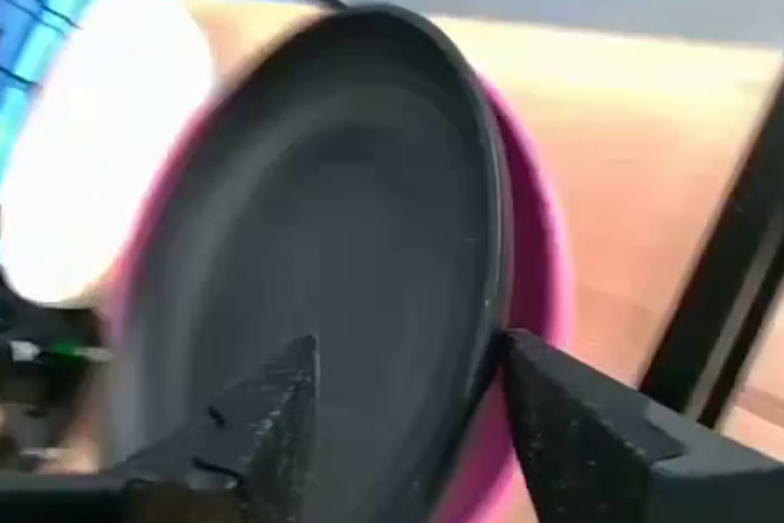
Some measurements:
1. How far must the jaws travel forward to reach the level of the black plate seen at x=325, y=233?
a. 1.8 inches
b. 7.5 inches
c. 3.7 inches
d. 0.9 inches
c.
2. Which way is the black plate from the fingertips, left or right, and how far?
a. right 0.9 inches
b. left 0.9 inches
b.
